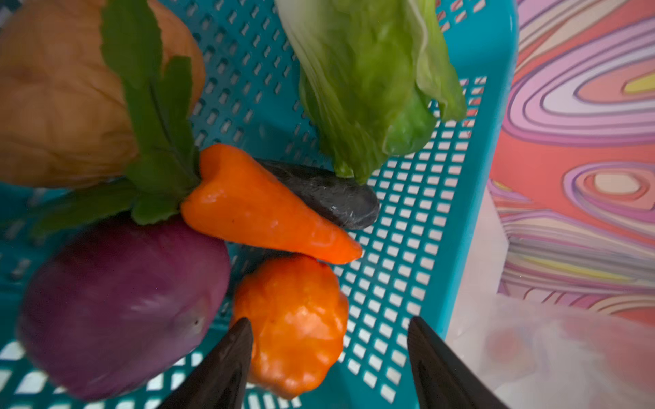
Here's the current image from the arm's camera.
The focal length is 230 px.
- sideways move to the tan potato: 8.6 centimeters left
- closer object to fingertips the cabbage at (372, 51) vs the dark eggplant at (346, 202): The dark eggplant
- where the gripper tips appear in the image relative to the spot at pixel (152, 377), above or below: Above
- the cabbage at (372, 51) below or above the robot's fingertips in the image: Above
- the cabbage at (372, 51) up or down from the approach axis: Up
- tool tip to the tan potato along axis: 1.6 centimeters
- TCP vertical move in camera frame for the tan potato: Up
